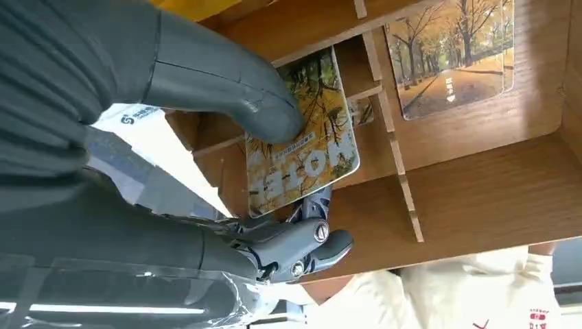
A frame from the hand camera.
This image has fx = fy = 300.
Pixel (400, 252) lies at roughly 195 millimeters from the camera.
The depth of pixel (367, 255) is 202 millimeters.
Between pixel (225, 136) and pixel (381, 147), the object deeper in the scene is pixel (381, 147).
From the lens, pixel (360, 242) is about 208 millimeters away.
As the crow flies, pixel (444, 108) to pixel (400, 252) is 101 millimeters.
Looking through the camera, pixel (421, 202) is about 210 millimeters away.
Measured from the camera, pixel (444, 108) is 200 millimeters away.
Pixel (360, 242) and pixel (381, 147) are 69 millimeters apart.
